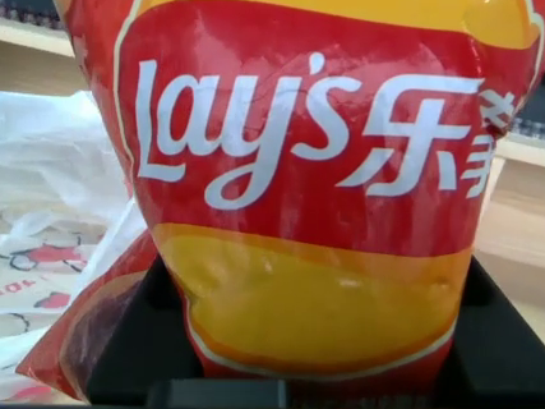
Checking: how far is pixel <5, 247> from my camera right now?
~388 millimeters
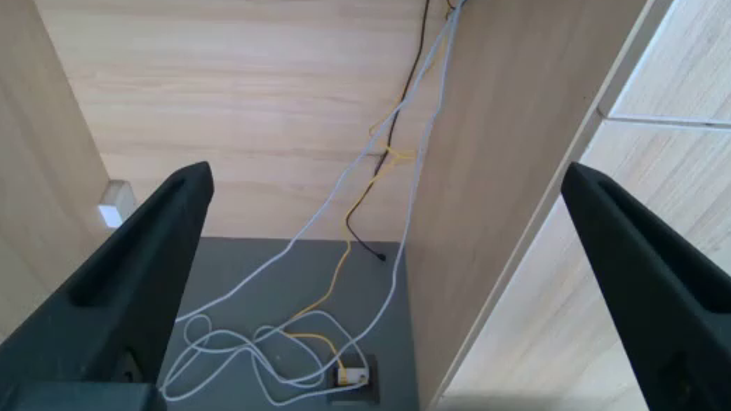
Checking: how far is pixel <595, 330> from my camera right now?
~672 millimeters
